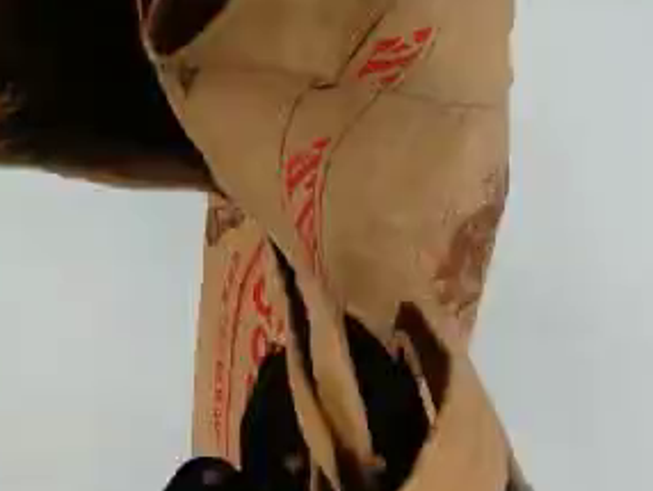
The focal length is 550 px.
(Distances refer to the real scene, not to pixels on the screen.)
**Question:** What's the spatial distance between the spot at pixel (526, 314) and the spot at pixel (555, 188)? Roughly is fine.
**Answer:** around 10 inches

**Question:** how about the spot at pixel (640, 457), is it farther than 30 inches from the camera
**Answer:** yes

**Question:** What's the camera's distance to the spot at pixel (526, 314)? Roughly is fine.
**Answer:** around 37 inches

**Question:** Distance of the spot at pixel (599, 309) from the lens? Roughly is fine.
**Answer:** around 38 inches

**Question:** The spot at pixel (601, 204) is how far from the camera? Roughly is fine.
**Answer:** around 40 inches

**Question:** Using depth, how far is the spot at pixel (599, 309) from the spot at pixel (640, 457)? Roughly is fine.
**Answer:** around 10 inches

